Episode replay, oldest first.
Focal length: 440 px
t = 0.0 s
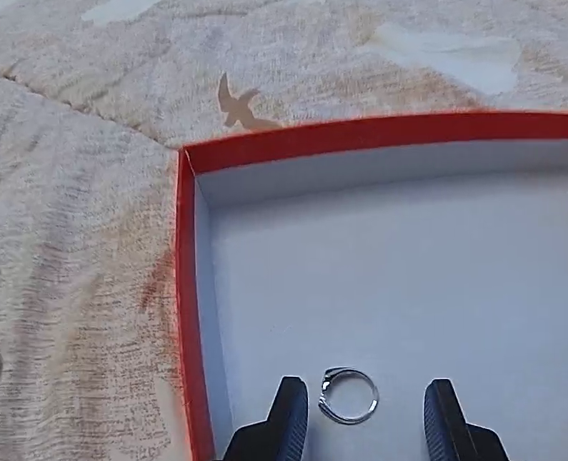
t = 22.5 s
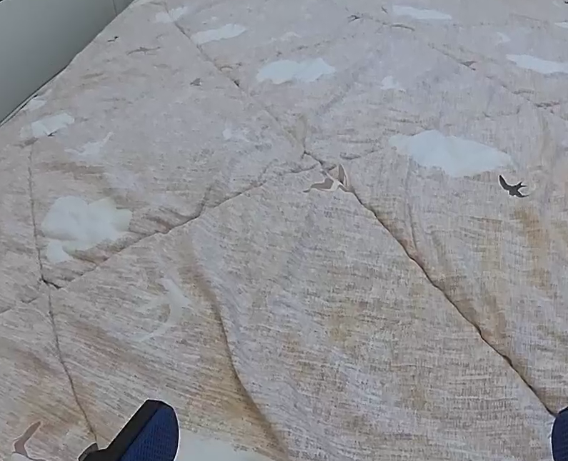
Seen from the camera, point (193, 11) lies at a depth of 0.873 meters.
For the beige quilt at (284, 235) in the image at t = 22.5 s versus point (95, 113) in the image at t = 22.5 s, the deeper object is point (95, 113) in the image at t = 22.5 s.
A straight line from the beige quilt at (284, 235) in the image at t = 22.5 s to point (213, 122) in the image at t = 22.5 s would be 0.198 meters long.
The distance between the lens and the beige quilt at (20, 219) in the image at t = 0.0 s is 0.195 meters.
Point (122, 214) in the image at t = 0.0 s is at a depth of 0.185 meters.
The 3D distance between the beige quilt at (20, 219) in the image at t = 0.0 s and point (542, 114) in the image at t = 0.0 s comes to 0.248 meters.
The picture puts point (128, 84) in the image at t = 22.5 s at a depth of 0.615 meters.
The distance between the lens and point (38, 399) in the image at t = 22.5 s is 0.266 meters.
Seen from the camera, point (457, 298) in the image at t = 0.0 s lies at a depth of 0.155 meters.
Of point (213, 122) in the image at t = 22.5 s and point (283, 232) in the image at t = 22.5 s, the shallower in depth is point (283, 232) in the image at t = 22.5 s.
